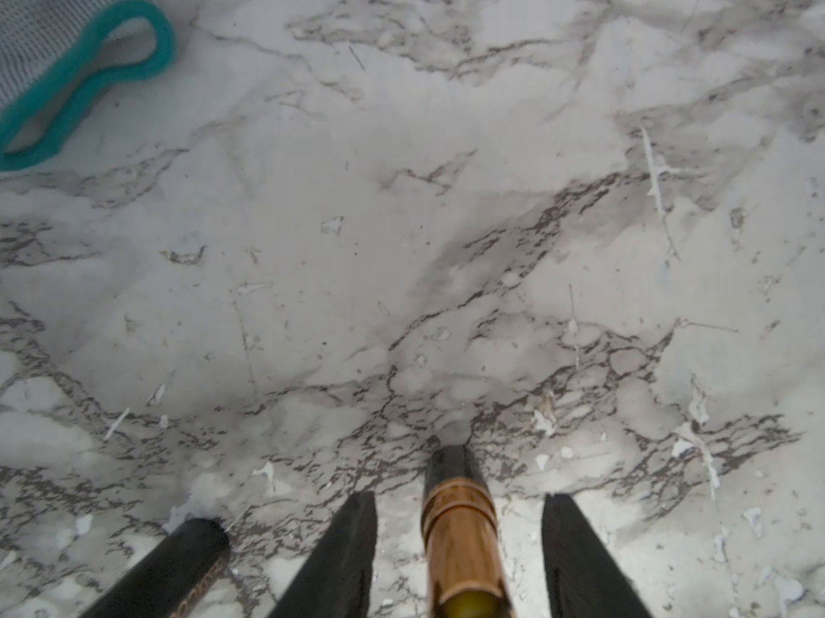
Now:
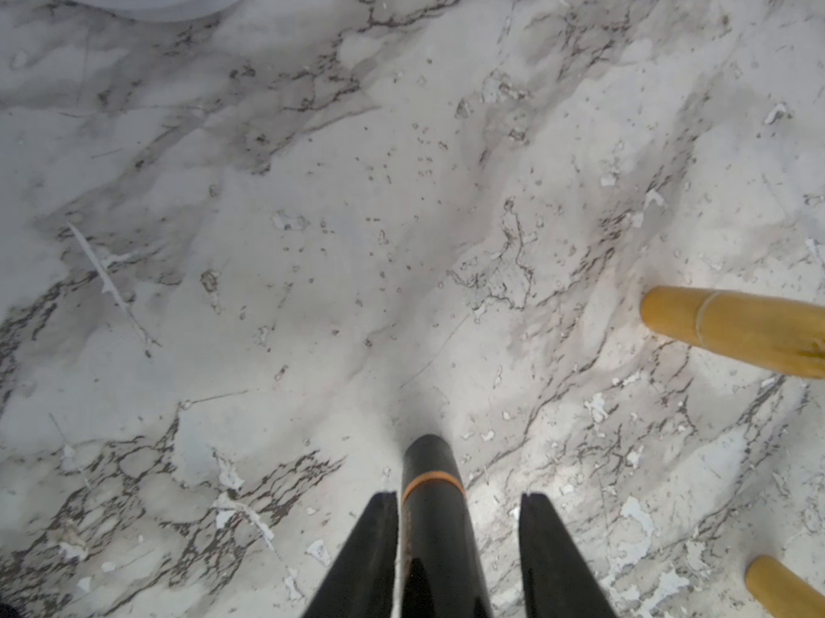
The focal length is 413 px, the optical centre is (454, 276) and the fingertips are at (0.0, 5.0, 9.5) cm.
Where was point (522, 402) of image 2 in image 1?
out of view
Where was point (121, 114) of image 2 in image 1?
[711, 52]
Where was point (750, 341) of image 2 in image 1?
out of view
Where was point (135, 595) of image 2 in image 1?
[580, 492]
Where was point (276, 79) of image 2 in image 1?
out of view
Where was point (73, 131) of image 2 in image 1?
[670, 53]
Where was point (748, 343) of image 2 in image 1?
out of view
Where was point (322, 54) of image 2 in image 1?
out of view
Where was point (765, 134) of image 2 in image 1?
out of view
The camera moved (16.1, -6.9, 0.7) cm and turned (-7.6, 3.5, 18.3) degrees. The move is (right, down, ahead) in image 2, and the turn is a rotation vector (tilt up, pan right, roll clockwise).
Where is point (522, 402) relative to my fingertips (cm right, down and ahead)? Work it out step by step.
Same point in image 1: out of view, so can't triangulate
Depth ≈ 15.7 cm
Right of the camera ≈ 2.6 cm
Down from the camera ≈ 4.5 cm
Offset = (right, down, depth) − fingertips = (2.6, 4.5, 15.7) − (0.0, 5.0, 9.5) = (2.6, -0.5, 6.2) cm
Between the fingers? no
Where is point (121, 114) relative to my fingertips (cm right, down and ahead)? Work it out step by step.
Same point in image 1: (711, 52)
Lens distortion: small
Without the rotation = (711, 52) rotated by (7.6, -3.5, -18.3) degrees = (604, -88)
Disparity in x = 604 − 121 = 483 px
Pixels from centre = 604 − 454 = 150 px
Depth = (focal length × move right − pixels from centre × move ahead) ÷ disparity = (413 × 16.1 − 150 × 0.7) ÷ 483 = (6649.3 − 105) ÷ 483 = 6544.3 ÷ 483 = 13.5 cm
Right of the camera ≈ -10.9 cm
Down from the camera ≈ -5.0 cm
Offset = (right, down, depth) − fingertips = (-10.9, -5.0, 13.5) − (0.0, 5.0, 9.5) = (-10.9, -10.0, 4.0) cm
Between the fingers? no
